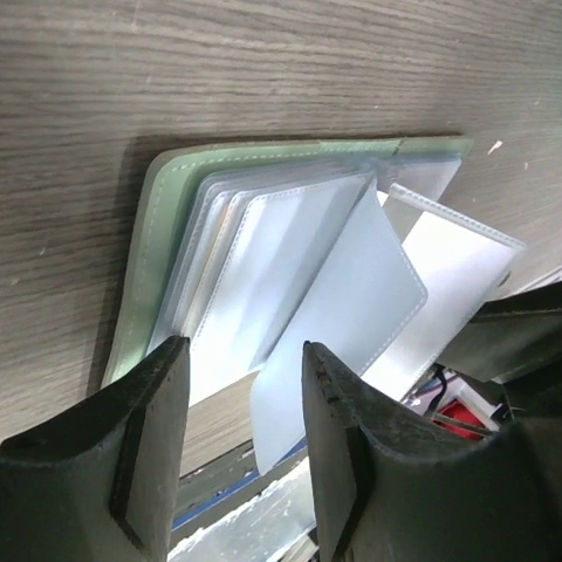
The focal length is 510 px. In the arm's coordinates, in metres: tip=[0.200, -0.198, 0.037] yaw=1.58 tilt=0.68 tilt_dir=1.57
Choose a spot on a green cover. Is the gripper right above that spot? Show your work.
Green cover: at (180, 166)
Where the gripper would land: (213, 313)
Gap right in the image ≈ -0.003 m
Gap up in the image ≈ 0.054 m
Image right, in the arm's axes = (cos(yaw), sin(yaw)) = (cos(1.58), sin(1.58)) = (-0.009, 1.000)
Image up, in the arm's axes = (-sin(yaw), cos(yaw)) = (-1.000, -0.009)
Move = gap right × image right + gap up × image up = -0.003 × (-0.009, 1.000) + 0.054 × (-1.000, -0.009) = (-0.054, -0.003) m
Target = tip + move = (0.200, -0.198) + (-0.054, -0.003) = (0.146, -0.201) m
Distance to move = √((-0.054)² + (-0.003)²) = 0.054 m
Lined up (within 0.02 m)? 0.054 ≥ 0.02, so no
